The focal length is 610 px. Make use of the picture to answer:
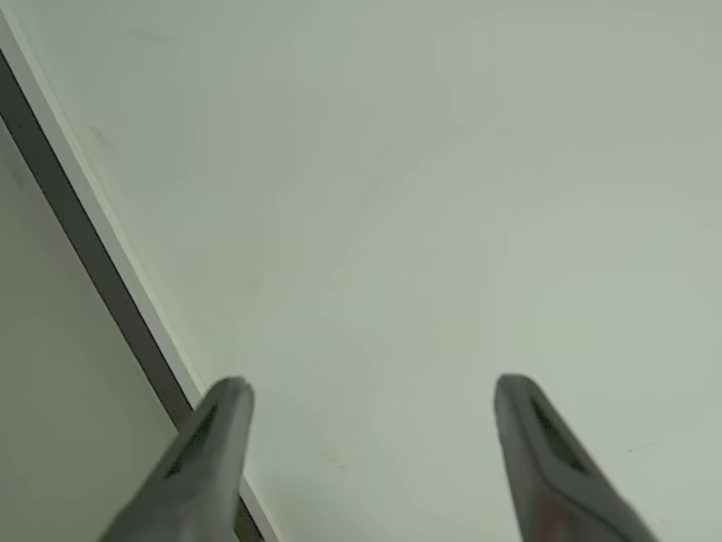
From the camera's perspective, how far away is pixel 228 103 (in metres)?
0.64

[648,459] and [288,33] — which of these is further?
[648,459]

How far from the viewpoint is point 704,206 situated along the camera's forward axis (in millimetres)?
610

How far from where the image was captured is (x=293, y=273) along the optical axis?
707 mm

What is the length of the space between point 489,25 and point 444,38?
4.1 centimetres

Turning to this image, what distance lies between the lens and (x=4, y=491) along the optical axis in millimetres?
559

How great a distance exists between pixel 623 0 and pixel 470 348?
1.242ft

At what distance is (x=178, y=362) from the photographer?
778mm

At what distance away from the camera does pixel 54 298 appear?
0.69 metres

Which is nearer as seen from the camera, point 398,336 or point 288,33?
point 288,33

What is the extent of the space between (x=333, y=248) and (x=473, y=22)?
26.4cm

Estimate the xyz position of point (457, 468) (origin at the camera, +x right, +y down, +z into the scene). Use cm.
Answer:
(13.1, 26.8, 79.1)

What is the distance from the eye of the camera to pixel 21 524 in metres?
0.56

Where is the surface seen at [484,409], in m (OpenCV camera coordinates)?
(0.156, 0.175, 0.745)

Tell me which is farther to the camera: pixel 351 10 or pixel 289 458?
pixel 289 458

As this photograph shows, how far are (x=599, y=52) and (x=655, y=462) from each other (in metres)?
0.50

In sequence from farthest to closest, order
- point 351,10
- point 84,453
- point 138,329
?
1. point 138,329
2. point 84,453
3. point 351,10

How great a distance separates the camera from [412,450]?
0.79 meters

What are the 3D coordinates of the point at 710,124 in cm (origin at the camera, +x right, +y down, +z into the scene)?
(32.8, -13.7, 57.9)

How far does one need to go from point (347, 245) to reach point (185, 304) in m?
0.22

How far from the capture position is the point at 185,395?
80.4cm

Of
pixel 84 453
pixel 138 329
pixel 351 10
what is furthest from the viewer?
pixel 138 329

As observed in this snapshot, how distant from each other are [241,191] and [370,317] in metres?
0.20
